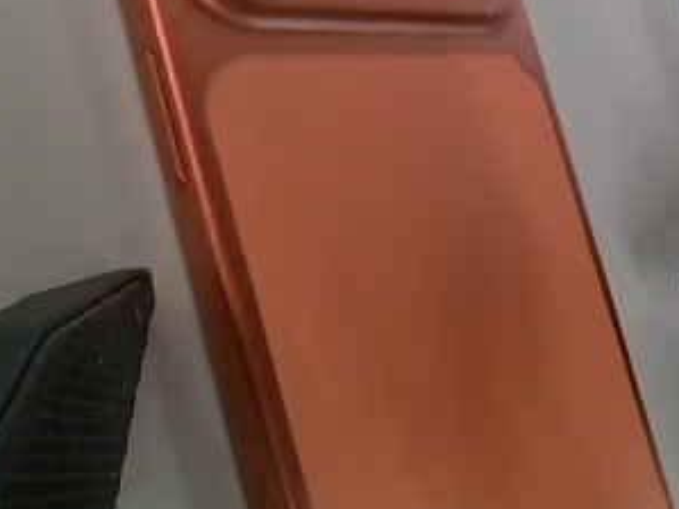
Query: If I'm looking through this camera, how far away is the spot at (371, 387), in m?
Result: Somewhere near 0.113 m.
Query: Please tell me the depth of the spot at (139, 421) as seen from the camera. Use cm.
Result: About 10.0 cm from the camera.
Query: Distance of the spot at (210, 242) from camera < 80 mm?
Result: Nope
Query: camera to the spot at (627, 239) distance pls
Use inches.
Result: About 6.9 in.
